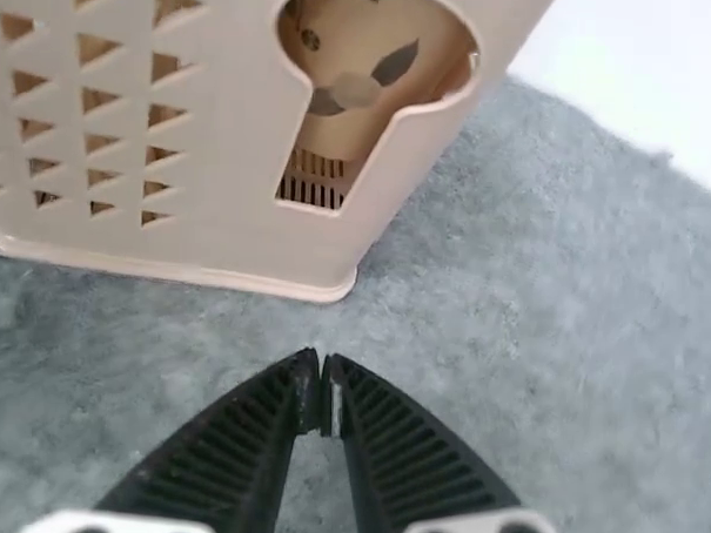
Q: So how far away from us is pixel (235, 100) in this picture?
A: 5 in
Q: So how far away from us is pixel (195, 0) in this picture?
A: 4 in
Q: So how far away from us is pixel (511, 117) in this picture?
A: 13 in
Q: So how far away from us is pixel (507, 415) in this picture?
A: 8 in
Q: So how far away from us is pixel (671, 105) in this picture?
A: 14 in
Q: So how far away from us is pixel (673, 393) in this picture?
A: 10 in
